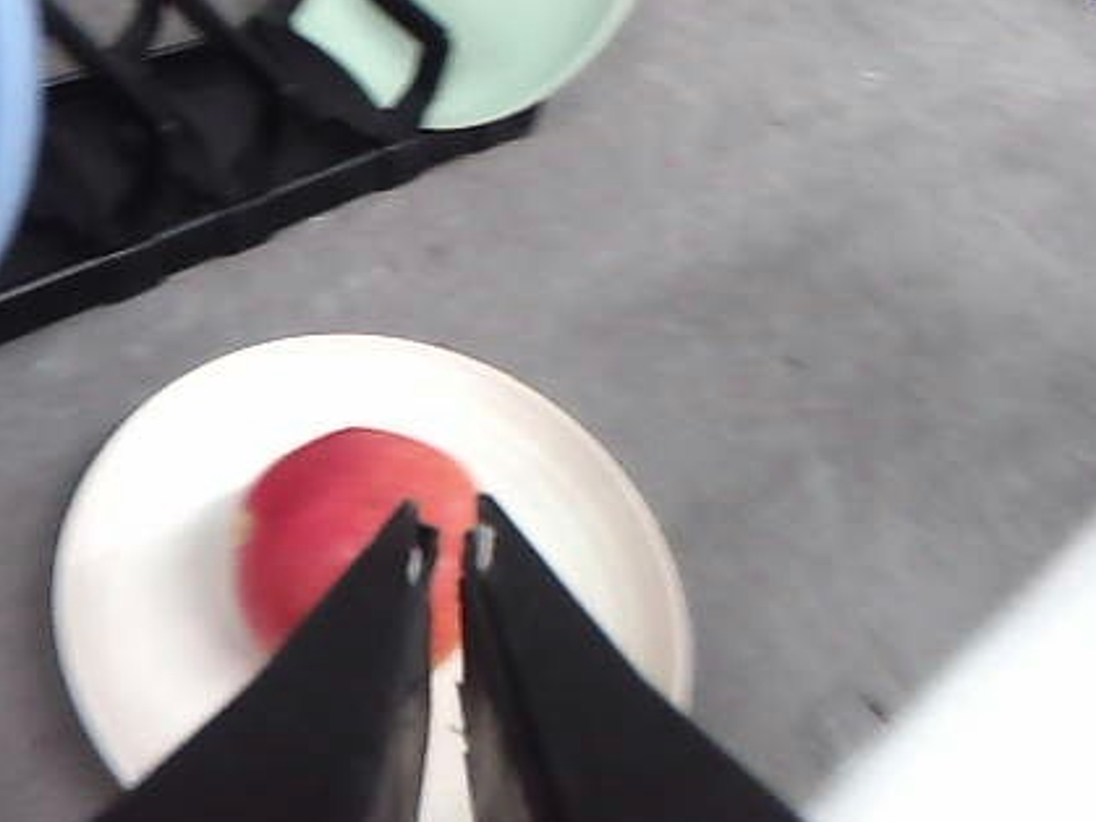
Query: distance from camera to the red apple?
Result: 0.346 m.
